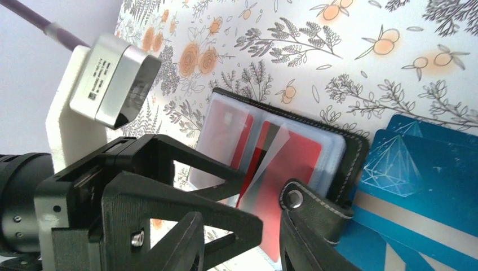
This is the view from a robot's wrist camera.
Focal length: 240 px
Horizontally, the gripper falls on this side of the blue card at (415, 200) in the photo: left
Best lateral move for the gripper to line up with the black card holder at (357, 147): right.
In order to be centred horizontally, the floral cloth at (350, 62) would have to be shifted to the left.
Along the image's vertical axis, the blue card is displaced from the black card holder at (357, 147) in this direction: down.
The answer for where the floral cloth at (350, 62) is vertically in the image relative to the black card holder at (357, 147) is up.
